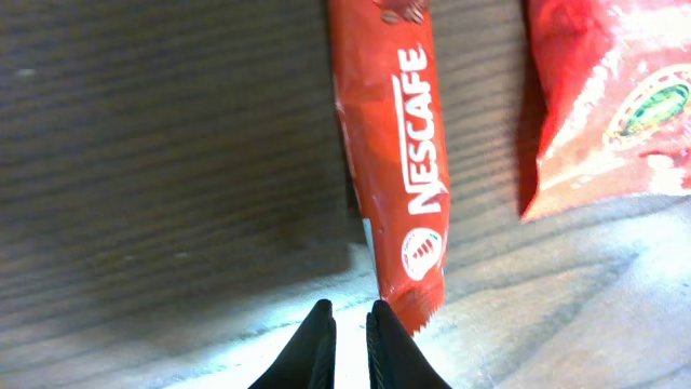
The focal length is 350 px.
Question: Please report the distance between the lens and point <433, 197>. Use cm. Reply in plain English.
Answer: Point <433, 197> sits about 9.8 cm away.

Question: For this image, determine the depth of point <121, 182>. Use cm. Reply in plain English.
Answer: 9.4 cm from the camera.

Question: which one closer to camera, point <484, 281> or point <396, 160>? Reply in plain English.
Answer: Pretty sure it's point <396, 160>.

